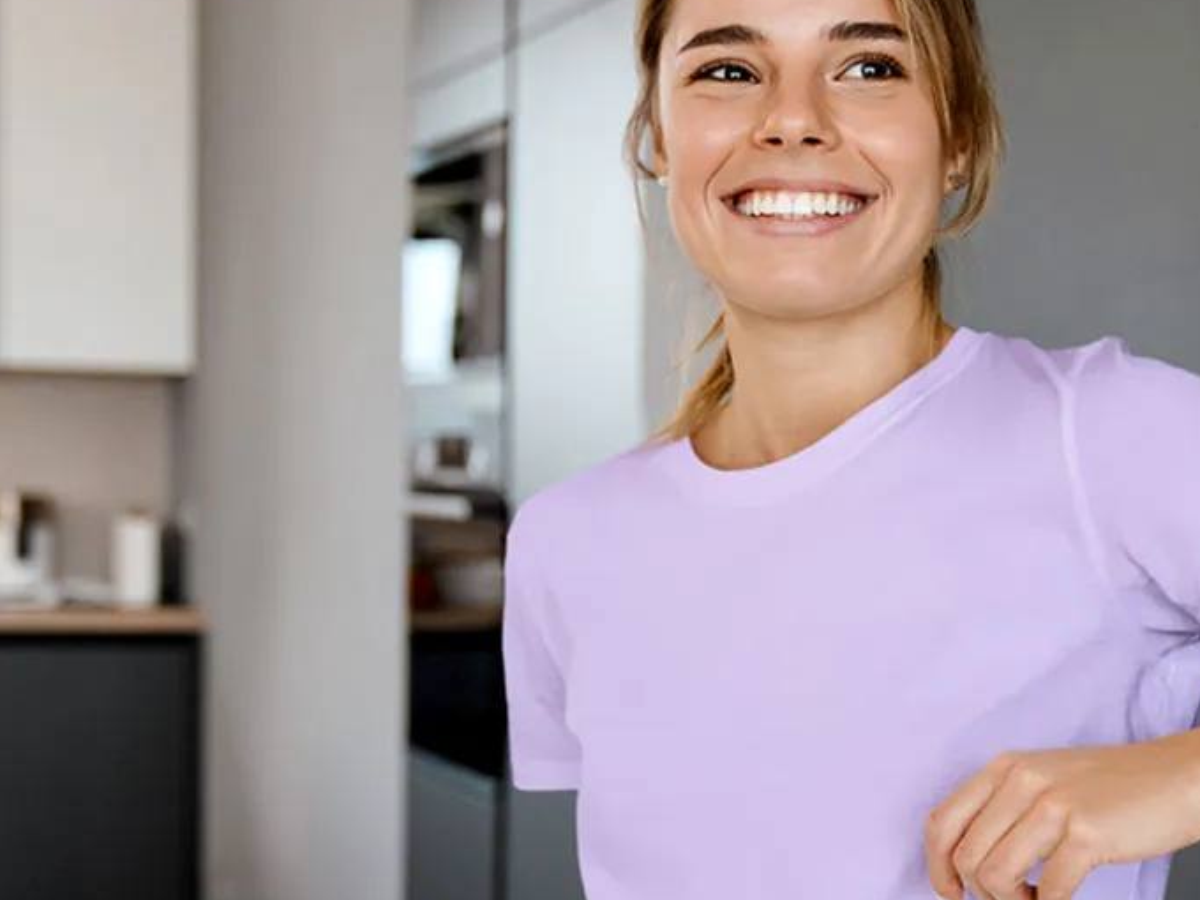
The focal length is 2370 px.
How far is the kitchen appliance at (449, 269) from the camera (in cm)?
353.9
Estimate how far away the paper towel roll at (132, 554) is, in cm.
559.4
